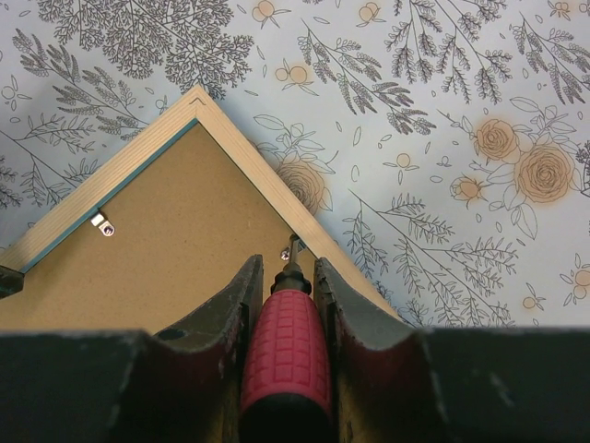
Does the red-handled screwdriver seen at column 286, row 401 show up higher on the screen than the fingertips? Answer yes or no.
No.

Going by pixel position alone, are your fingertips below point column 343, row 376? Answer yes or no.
No.

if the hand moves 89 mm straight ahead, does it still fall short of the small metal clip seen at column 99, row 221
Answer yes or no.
No.

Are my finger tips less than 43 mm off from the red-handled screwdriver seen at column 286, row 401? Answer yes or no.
No.

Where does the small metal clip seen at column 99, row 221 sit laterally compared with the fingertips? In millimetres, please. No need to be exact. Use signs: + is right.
-119

